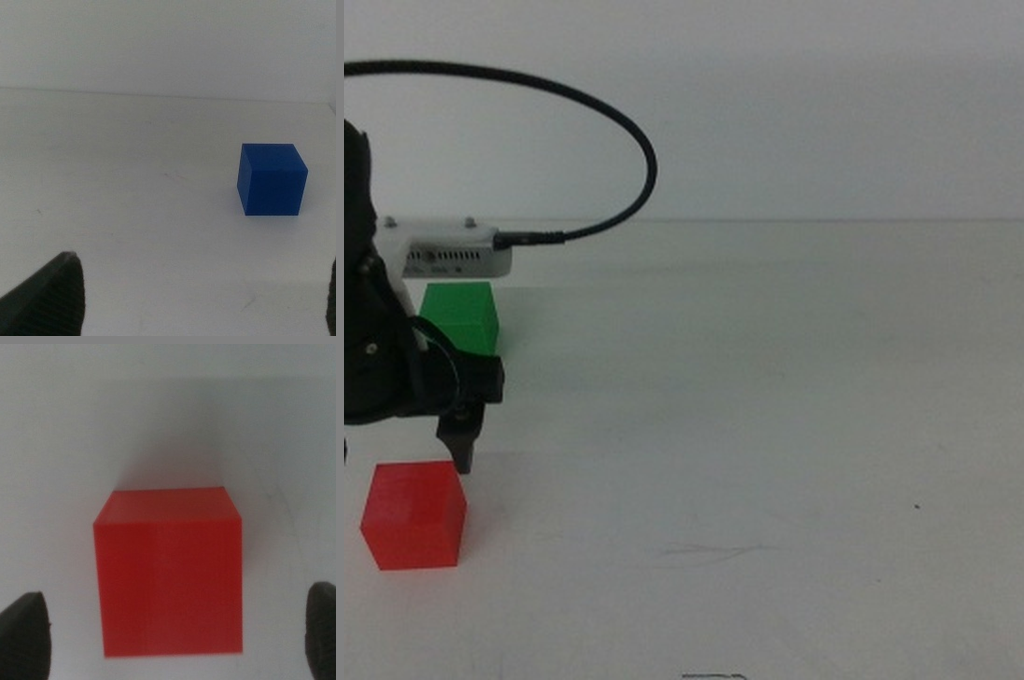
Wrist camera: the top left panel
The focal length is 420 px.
Input: Tell me whether the blue cube @ (x=271, y=177) is left or right of the end effector.
Output: right
Input: what's the forward distance to the blue cube @ (x=271, y=177) from the fingertips along the tool axis
Report lengths in mm. A rough figure will do. Just the number.
Output: 253
